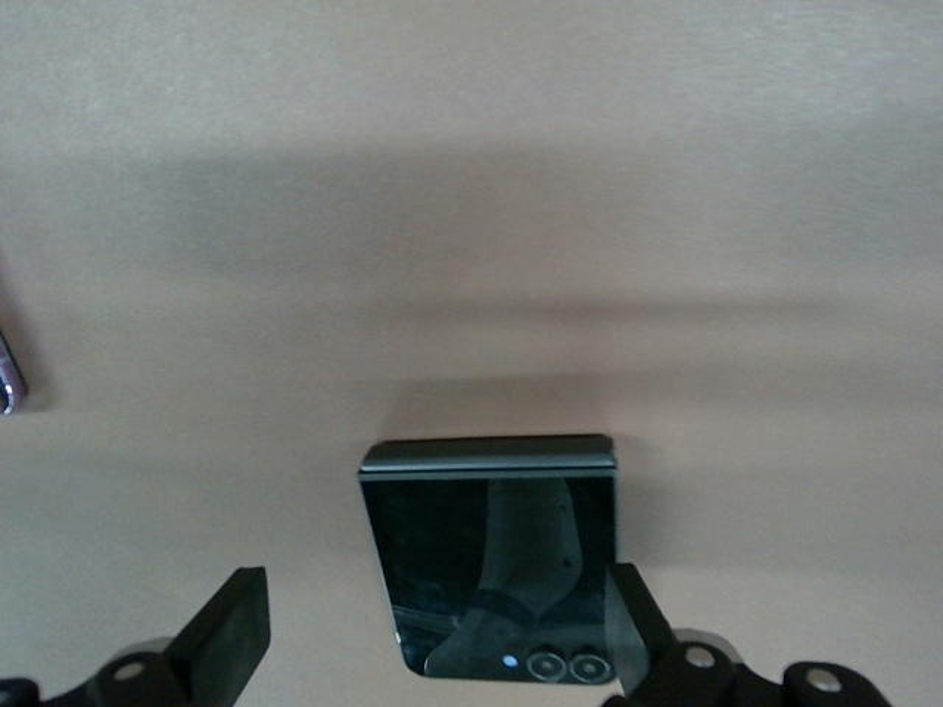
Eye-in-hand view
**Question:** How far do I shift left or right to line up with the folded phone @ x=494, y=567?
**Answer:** Right 16 mm

